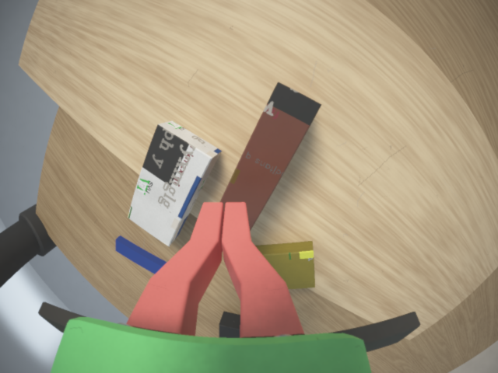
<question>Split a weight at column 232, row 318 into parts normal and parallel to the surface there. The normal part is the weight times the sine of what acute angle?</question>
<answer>~0°</answer>
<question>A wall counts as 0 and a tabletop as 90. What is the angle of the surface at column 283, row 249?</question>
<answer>~1°</answer>
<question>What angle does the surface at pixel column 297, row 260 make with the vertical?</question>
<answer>~90°</answer>
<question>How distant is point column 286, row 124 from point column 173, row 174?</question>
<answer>~8.4cm</answer>
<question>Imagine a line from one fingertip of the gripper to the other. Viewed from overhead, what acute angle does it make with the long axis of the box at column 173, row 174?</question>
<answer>~60°</answer>
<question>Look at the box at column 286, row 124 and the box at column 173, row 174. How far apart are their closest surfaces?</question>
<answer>~1.7cm</answer>
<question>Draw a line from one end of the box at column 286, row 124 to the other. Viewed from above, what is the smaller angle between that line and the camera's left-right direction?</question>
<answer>~65°</answer>
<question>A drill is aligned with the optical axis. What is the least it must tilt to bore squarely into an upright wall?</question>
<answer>~66°</answer>
